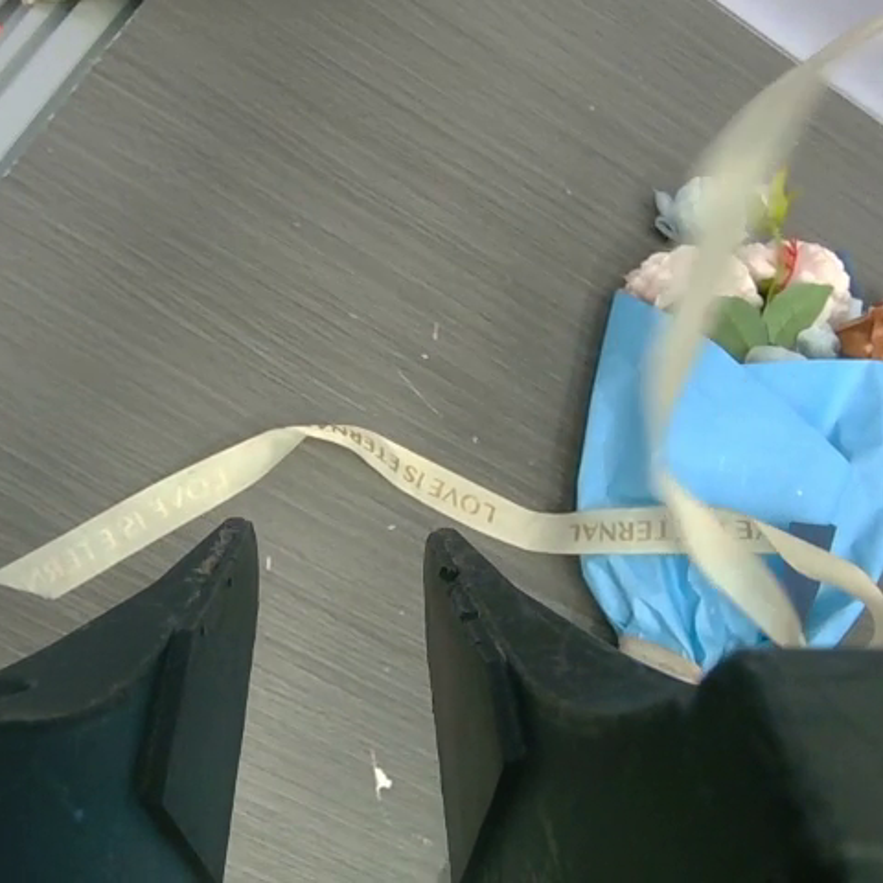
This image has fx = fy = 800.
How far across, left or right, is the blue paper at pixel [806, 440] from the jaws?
It's 244 mm right.

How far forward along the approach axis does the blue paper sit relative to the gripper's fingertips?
Still 188 mm.

